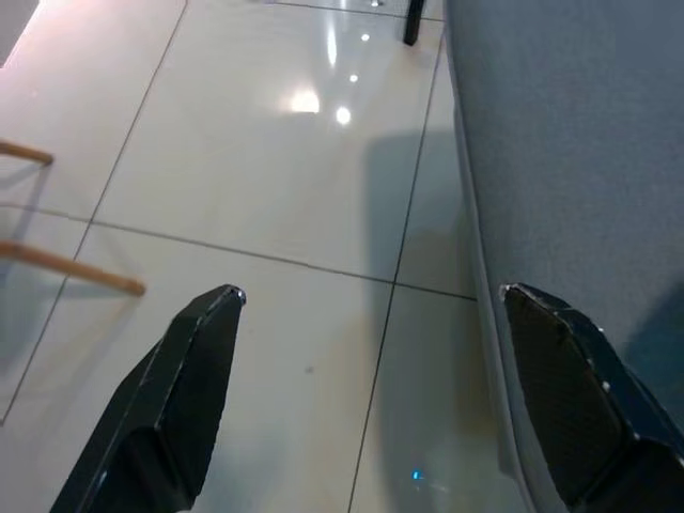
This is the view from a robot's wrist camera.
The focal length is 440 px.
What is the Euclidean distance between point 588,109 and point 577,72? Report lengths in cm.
4.6

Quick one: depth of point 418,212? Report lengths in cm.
78.7

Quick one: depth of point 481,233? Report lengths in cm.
42.5

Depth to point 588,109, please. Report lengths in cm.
37.5

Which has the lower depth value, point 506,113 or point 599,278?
point 599,278

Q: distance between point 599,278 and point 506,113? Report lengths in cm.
17.7

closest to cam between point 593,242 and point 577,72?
point 593,242

